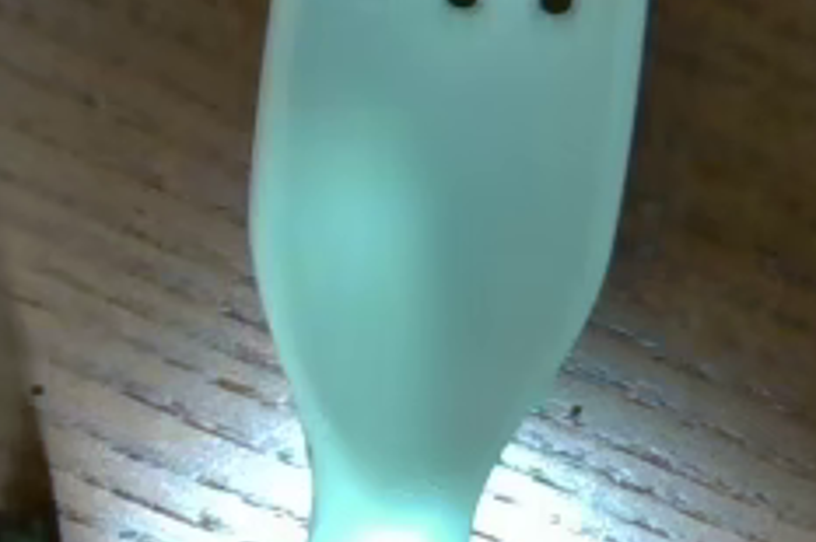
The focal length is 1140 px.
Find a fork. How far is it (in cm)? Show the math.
Location: (446, 110)
Edge pixels: (255, 186), (616, 233)
Size in pixels = √((616 − 255)² + (233 − 186)²) = 364 px
Real size ≈ 2.6 cm
Distance from the camera = focal length × real size ÷ size in pixels = 1140 × 2.6 ÷ 364 = 8.1 cm
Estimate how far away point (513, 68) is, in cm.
8.0
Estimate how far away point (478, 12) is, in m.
0.079
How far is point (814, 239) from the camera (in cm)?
8.8
